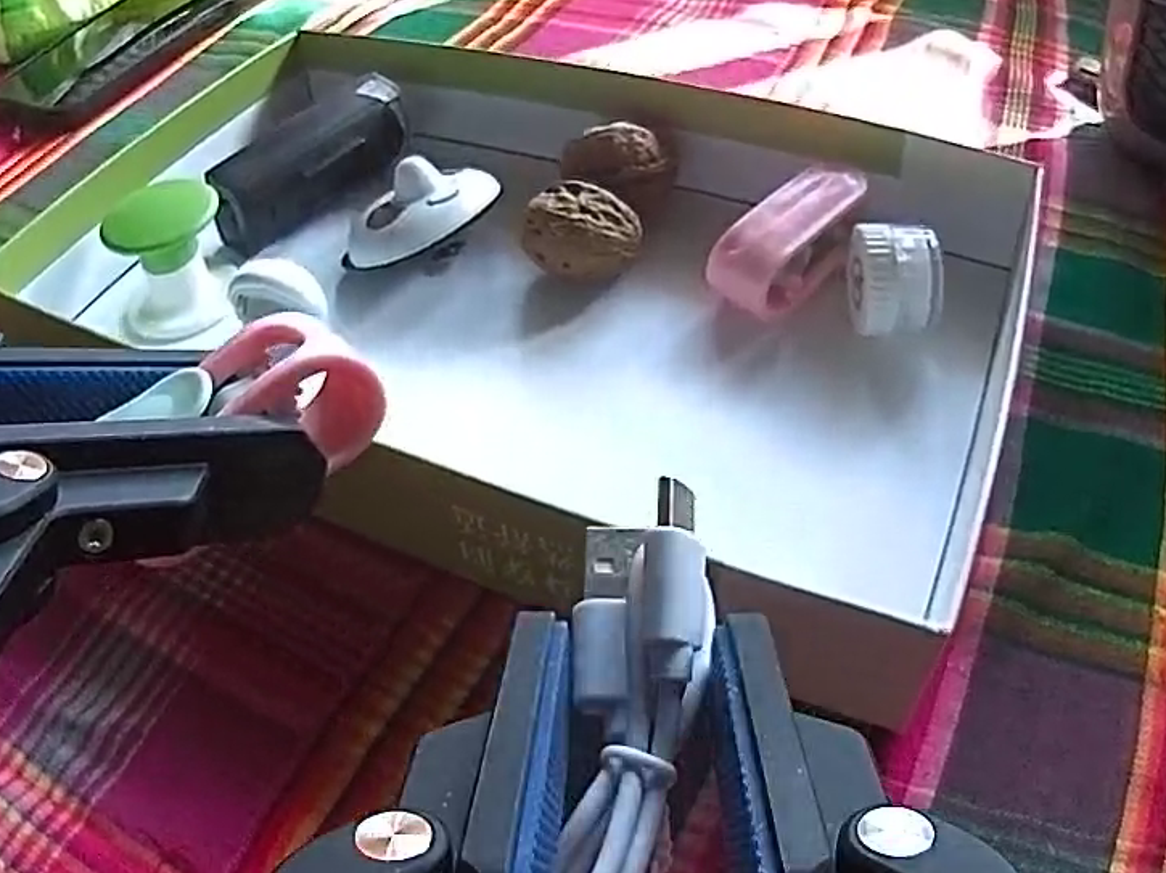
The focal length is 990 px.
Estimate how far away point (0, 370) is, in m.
0.124
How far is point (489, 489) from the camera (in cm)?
16.4
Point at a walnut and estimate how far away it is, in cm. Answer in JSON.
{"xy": [576, 227], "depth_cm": 23.8}
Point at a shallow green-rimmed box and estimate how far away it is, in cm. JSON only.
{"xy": [837, 459], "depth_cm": 21.2}
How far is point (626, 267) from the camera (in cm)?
26.0
